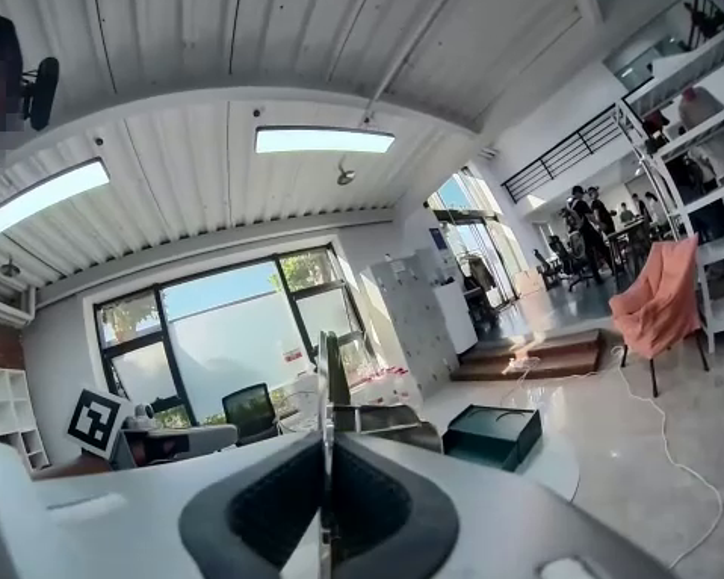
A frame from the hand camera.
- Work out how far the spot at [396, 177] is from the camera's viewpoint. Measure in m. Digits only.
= 3.10
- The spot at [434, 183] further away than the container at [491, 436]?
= yep
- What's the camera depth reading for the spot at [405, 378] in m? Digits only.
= 2.51
